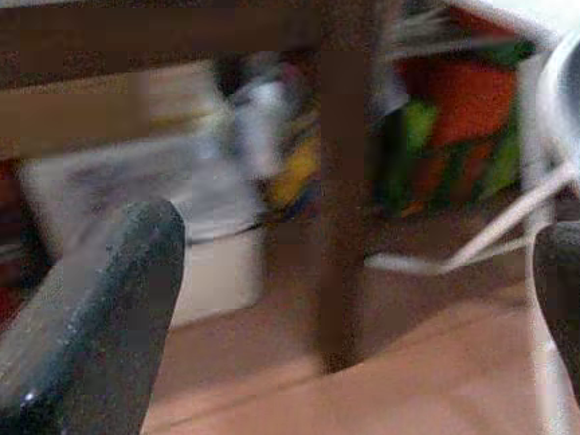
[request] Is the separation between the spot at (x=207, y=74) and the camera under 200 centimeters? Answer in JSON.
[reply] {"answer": true}
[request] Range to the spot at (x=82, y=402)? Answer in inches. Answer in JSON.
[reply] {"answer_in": 2.5}
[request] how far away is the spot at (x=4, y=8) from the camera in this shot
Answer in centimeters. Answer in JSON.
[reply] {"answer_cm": 44.3}
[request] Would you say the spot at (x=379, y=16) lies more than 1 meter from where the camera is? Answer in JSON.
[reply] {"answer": false}
